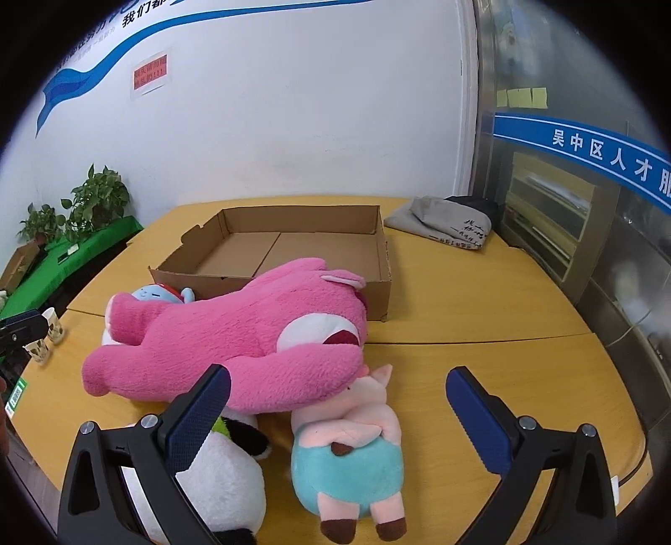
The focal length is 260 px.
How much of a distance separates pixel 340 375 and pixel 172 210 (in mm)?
1237

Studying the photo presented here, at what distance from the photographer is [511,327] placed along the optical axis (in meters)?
0.403

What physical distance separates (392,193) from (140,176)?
4.116ft

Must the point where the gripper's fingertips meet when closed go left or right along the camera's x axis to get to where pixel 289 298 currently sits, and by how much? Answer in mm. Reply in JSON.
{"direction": "left", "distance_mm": 47}

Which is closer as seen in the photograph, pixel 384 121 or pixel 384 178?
pixel 384 121

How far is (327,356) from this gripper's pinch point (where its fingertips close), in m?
0.058

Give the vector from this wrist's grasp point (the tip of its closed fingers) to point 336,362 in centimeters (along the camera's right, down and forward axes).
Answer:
(-0.2, 1.5, 5.3)

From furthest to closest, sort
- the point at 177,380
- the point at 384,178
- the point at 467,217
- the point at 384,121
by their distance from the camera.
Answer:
the point at 384,178, the point at 384,121, the point at 467,217, the point at 177,380

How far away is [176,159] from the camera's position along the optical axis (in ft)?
3.007

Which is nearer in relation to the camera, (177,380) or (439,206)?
(177,380)

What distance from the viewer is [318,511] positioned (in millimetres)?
143

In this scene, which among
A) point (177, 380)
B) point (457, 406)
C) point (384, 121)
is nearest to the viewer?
point (457, 406)

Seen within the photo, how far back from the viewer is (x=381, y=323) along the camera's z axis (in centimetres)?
42.5

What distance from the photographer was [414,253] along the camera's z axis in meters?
0.624

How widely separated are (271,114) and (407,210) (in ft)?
2.147

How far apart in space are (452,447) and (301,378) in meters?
0.215

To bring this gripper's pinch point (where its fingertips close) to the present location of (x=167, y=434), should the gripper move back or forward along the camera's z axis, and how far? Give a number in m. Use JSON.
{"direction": "back", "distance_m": 0.071}

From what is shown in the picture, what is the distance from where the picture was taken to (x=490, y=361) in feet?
1.136

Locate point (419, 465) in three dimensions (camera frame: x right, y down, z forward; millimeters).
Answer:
(92, 197, 231)

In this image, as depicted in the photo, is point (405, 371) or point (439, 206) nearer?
point (405, 371)

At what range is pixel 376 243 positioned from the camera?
0.644m

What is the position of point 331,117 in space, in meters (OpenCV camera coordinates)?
(-0.022, -0.666, 0.836)

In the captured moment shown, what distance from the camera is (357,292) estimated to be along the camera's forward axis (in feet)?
0.916

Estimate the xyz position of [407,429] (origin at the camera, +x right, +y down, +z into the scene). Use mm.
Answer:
(84, 167, 271)

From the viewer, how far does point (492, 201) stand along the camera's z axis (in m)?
0.793

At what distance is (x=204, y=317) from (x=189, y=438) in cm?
20.1

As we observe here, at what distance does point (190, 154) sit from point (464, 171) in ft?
3.938
